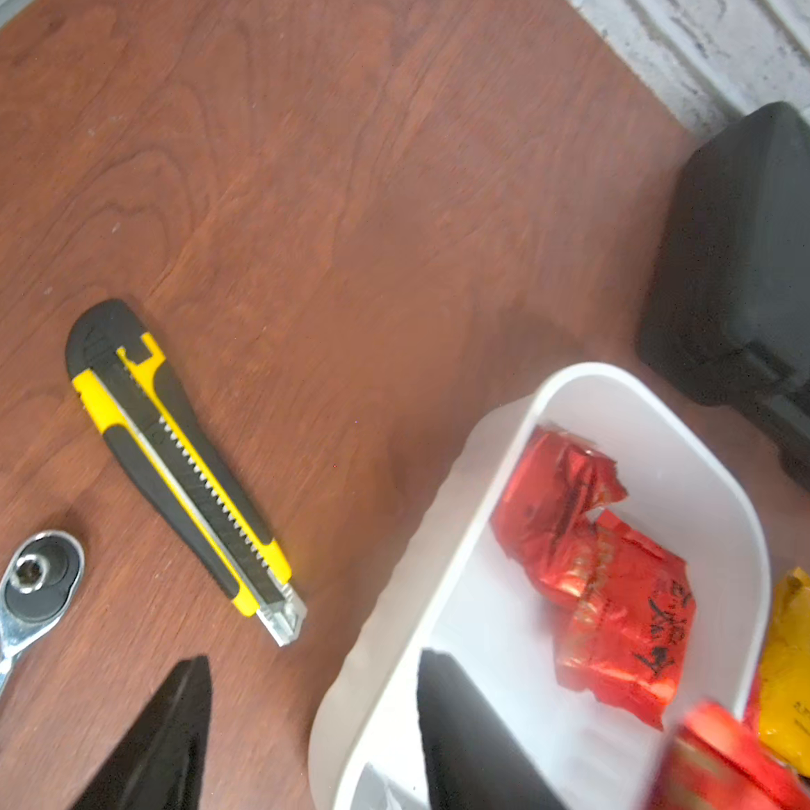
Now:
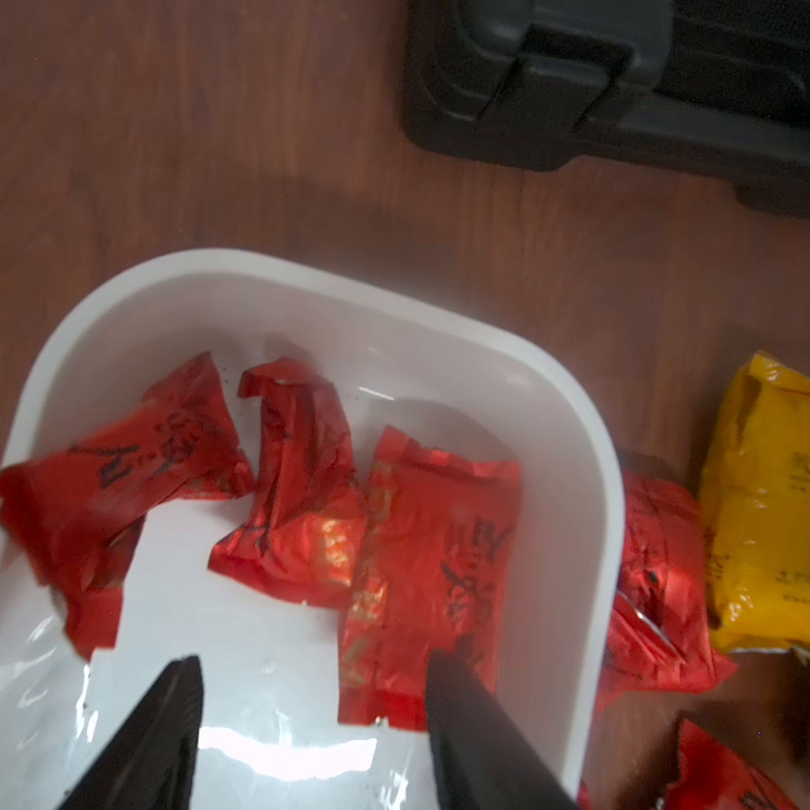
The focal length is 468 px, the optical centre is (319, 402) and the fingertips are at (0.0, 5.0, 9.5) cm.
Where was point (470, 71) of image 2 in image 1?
[715, 342]
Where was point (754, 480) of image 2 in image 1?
[791, 636]
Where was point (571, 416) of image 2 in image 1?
[751, 536]
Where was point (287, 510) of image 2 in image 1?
[570, 528]
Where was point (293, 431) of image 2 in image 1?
[587, 482]
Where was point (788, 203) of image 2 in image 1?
out of view
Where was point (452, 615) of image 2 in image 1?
[653, 633]
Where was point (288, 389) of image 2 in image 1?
[590, 458]
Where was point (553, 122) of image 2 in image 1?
[735, 383]
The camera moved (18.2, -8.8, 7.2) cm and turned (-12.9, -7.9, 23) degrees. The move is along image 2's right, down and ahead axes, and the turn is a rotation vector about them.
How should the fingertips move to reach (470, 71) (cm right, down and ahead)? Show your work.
In image 1: (715, 342)
Lens distortion: small
With the camera's turn undone = (715, 342) rotated by (12.9, 7.9, -23) degrees = (797, 5)
Shift in x = 797 - 470 = 327 px
Pixels from centre = 797 - 319 = 478 px
Depth = (focal length * move right - pixels from centre * move ahead) / shift = (468 * 18.2 - 478 * 7.2) / 327 = (8517.6 - 3441.6) / 327 = 5076 / 327 = 15.5 cm
Right of the camera ≈ 5.0 cm
Down from the camera ≈ -10.3 cm
Offset = (right, down, depth) - fingertips = (5.0, -10.3, 15.5) - (0.0, 5.0, 9.5) = (5.0, -15.3, 6.0) cm
Between the fingers? no
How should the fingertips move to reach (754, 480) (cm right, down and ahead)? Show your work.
In image 1: (791, 636)
Lens distortion: small
With the camera's turn undone = (791, 636) rotated by (12.9, 7.9, -23) degrees = (960, 312)
Shift in x = 960 - 754 = 206 px
Pixels from centre = 960 - 319 = 641 px
Depth = (focal length * move right - pixels from centre * move ahead) / shift = (468 * 18.2 - 641 * 7.2) / 206 = (8517.6 - 4615.2) / 206 = 3902.4 / 206 = 18.9 cm
Right of the camera ≈ 17.7 cm
Down from the camera ≈ 2.9 cm
Offset = (right, down, depth) - fingertips = (17.7, 2.9, 18.9) - (0.0, 5.0, 9.5) = (17.7, -2.1, 9.4) cm
Between the fingers? no
